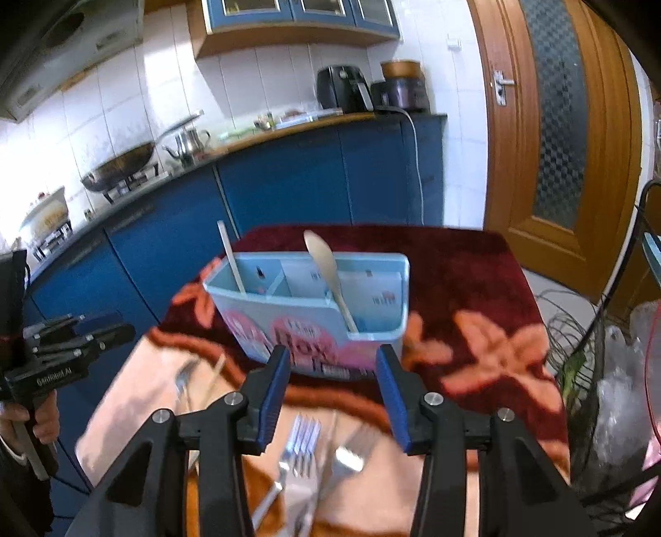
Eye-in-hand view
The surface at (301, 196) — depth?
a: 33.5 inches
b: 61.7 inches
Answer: a
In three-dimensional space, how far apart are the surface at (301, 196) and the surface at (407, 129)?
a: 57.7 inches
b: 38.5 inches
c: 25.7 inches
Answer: c
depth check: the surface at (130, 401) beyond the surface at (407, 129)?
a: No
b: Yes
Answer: a
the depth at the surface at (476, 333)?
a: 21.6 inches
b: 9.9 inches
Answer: b
